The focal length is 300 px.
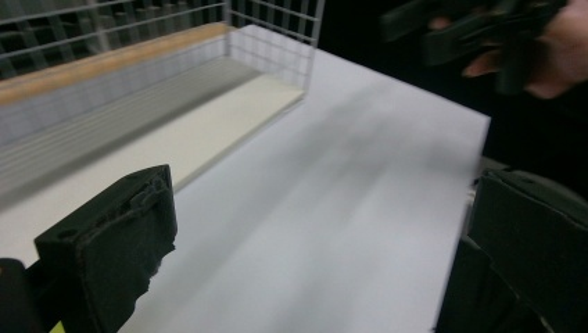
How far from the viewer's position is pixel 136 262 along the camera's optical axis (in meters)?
0.071

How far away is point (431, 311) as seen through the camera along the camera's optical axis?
9.58 inches

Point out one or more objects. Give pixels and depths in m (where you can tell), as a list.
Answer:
- smooth pale table (333, 229): 0.290 m
- white wire rack (174, 83)

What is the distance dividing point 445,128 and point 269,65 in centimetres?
29.6

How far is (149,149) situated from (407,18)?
288 mm

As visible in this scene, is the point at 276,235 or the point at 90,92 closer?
the point at 276,235

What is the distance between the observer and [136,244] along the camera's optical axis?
7.1 cm

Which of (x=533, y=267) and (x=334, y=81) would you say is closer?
(x=533, y=267)

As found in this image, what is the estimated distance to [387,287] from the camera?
0.253 metres

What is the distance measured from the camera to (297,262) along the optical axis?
259 millimetres

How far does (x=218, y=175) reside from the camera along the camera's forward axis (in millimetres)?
319

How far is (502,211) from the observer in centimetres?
7.6

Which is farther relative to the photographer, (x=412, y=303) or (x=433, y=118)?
(x=433, y=118)

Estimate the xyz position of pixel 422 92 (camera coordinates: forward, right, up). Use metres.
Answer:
(0.530, 0.226, 0.132)

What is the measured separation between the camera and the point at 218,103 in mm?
394

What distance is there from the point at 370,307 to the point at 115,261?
0.222 m

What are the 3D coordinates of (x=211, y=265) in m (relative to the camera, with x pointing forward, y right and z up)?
(0.246, -0.068, -0.081)

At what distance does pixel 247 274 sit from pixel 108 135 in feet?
0.705
